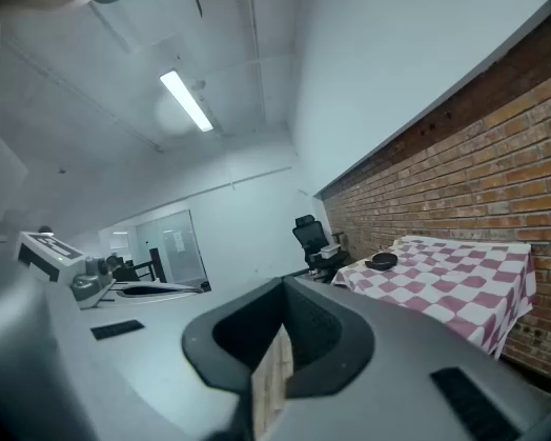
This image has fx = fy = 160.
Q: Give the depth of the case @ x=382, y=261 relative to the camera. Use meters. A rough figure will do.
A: Estimated at 0.73 m.
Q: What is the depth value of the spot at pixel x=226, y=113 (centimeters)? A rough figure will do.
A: The spot at pixel x=226, y=113 sits about 235 cm away.
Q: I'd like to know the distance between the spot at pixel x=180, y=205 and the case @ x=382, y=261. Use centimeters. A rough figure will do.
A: Roughly 366 cm.
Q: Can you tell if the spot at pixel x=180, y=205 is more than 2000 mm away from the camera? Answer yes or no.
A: yes
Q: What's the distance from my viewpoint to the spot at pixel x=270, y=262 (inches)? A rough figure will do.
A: It's roughly 120 in from the lens.
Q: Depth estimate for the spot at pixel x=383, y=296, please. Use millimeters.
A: Depth: 513 mm.
